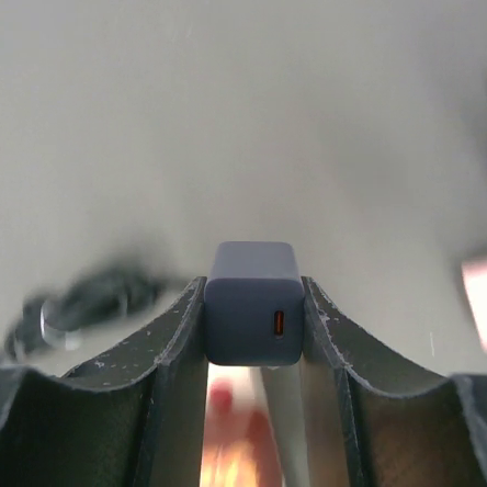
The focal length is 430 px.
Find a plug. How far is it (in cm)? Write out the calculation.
Location: (253, 290)
Opposite edges: (204, 303), (303, 303)
Span in the image = 303 - 204 = 99 px
Real span: about 2.8 cm
Distance from the camera = focal length * real span / span in the image = 430 * 2.8 / 99 = 12.2 cm
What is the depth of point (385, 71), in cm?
25.7
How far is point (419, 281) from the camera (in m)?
0.260
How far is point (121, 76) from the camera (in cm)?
32.7
